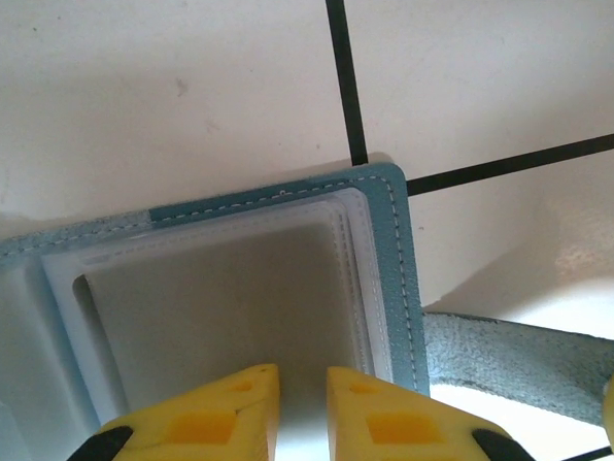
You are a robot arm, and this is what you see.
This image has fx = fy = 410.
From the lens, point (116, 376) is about 92 mm away.
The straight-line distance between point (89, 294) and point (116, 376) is 21 mm.
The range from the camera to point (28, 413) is 87 mm.
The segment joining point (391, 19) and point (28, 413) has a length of 118 mm.
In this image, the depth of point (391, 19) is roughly 90 mm.
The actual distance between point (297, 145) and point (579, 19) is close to 73 mm.
